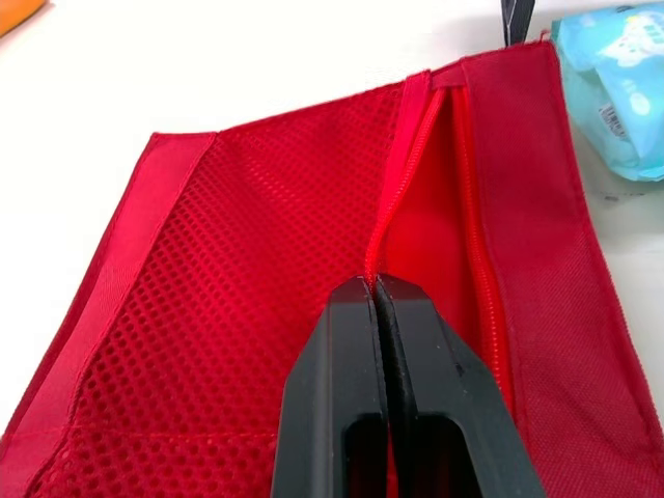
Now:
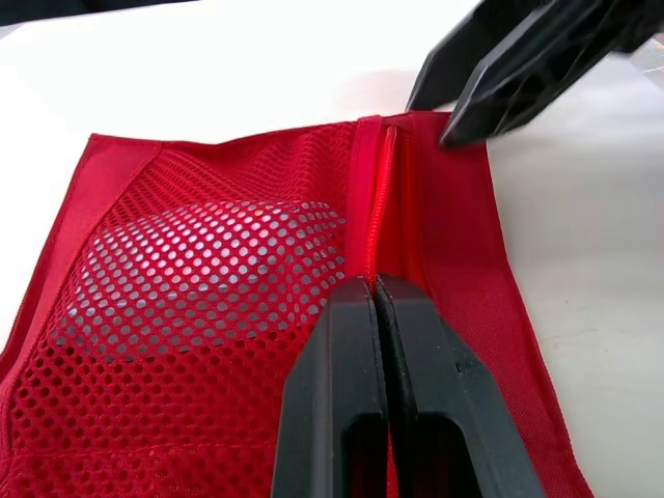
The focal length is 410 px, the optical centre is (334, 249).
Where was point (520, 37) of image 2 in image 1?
out of view
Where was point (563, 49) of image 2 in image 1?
out of view
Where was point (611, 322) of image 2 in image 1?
out of view
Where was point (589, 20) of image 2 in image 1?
out of view
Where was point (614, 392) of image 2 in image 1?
out of view
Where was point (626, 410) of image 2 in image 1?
out of view
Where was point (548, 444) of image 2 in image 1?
on the gripper
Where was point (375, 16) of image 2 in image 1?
out of view
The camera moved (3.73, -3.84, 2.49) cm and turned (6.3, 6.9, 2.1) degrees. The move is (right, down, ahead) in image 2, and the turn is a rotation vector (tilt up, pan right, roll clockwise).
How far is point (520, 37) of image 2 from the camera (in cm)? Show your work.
Same point in image 1: out of view, so can't triangulate
Estimated depth ≈ 12.4 cm
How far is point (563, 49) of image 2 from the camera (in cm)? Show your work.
Same point in image 1: out of view, so can't triangulate
Estimated depth ≈ 11.9 cm
